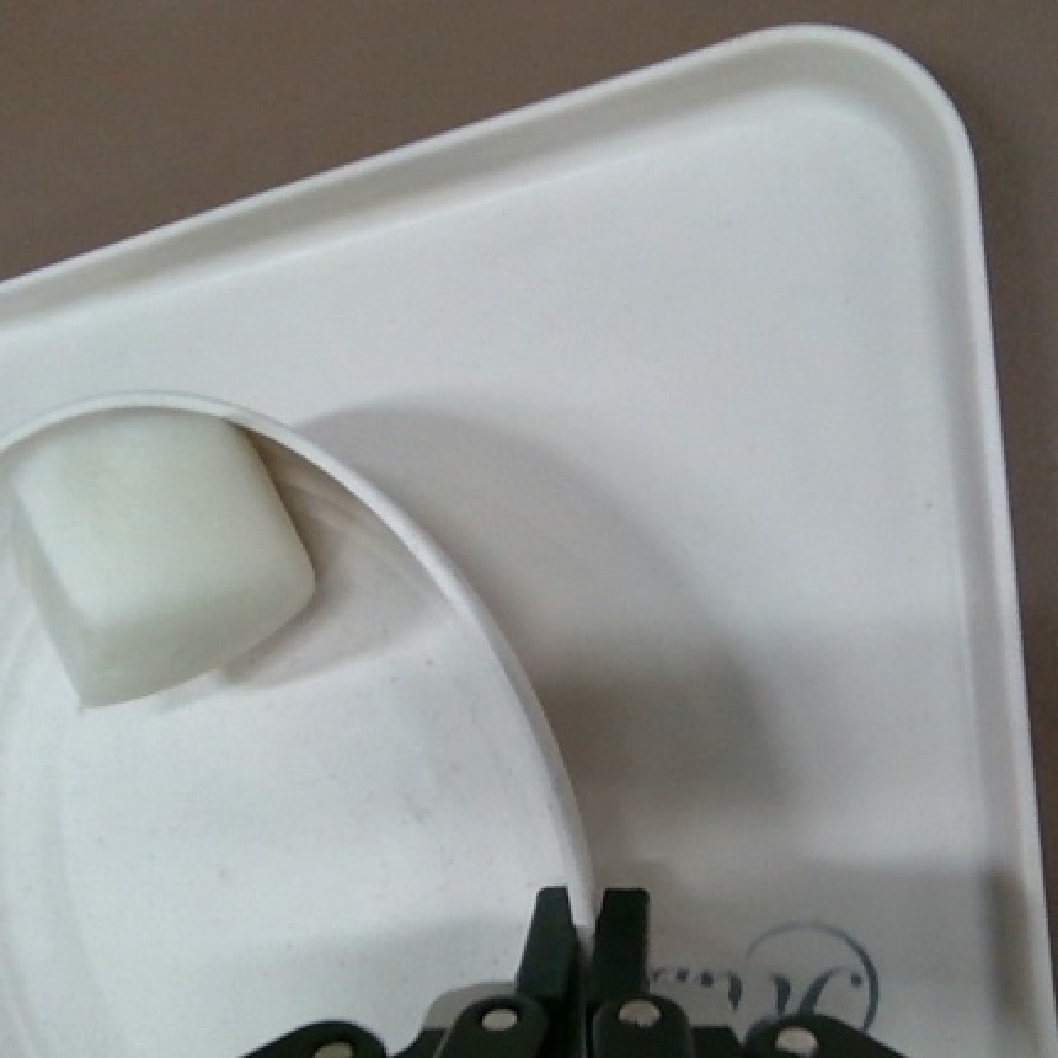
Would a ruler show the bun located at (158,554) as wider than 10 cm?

No.

